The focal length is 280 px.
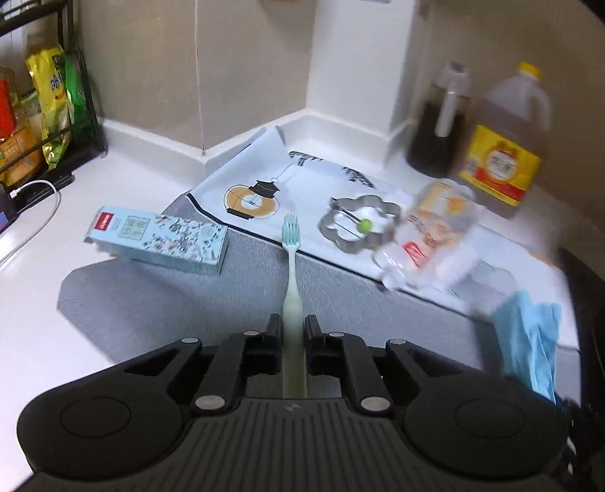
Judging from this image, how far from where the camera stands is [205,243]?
24.0 centimetres

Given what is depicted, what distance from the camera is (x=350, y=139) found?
0.428 meters

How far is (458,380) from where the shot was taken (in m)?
0.063

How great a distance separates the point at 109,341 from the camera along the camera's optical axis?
165 millimetres

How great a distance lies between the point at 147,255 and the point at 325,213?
0.197m

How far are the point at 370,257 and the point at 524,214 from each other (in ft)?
1.248

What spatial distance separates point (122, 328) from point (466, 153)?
490 mm

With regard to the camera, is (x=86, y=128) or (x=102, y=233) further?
(x=86, y=128)

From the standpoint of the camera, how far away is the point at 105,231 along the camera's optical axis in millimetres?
224

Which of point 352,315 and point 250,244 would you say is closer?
point 352,315

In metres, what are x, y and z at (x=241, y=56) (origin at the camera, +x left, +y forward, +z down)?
(0.064, 0.273, -0.232)

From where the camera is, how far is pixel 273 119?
0.386 meters

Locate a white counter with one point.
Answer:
(34,310)

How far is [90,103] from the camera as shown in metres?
0.339

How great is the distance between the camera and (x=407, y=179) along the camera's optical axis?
1.375 feet

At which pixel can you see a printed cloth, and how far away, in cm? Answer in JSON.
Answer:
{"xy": [264, 181], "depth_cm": 35.9}

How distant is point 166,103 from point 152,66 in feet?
0.185

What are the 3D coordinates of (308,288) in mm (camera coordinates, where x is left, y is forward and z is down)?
(-11, 250, 32)

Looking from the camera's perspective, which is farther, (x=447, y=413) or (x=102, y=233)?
(x=102, y=233)

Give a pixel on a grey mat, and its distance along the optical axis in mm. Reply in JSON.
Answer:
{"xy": [234, 302], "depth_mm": 233}
